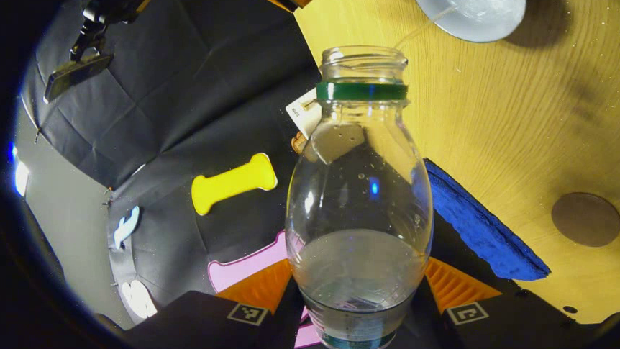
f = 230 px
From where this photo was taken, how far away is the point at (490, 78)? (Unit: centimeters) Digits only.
14.9

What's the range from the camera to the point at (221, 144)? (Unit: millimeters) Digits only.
665

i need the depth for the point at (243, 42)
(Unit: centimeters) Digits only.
66.0

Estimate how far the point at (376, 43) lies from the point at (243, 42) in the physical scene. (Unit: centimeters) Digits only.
59.2

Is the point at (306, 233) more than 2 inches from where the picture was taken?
Yes

